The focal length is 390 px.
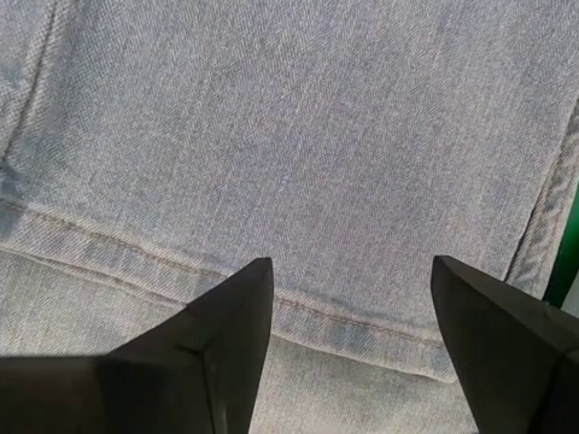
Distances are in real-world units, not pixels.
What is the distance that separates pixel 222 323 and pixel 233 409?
0.02 metres

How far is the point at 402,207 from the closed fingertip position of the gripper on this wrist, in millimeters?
67

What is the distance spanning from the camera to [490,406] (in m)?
0.08

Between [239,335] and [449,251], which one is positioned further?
[449,251]

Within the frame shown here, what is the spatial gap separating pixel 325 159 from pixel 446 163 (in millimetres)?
52

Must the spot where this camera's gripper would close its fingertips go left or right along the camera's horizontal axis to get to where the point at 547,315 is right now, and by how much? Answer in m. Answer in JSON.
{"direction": "right", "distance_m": 0.030}

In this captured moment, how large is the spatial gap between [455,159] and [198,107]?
4.14 inches

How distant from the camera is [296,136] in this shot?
0.15 metres

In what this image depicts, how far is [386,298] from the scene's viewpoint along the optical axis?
172 millimetres

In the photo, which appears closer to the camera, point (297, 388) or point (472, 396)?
point (472, 396)

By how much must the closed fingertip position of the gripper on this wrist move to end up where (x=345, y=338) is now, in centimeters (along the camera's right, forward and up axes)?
(0.8, 6.5, -3.5)

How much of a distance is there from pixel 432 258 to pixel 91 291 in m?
0.14

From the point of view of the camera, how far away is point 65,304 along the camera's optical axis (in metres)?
0.15

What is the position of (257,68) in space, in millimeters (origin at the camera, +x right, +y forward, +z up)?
(-11, 144, 54)

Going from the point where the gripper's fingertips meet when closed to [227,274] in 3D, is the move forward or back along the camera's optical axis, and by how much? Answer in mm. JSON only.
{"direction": "forward", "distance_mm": 52}

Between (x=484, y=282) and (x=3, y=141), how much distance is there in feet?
0.51

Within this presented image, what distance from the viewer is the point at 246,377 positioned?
0.08m

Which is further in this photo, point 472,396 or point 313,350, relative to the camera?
point 313,350

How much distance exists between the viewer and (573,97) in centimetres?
16.1

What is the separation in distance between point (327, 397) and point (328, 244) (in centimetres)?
7.2

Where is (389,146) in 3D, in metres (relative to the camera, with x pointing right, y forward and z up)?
(0.040, 0.156, 0.028)

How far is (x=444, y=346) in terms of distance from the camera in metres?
0.18

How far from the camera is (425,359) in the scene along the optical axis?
0.581 ft

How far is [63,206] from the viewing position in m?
0.15

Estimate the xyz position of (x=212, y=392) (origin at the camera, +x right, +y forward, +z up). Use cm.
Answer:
(-1.2, 6.3, -2.8)
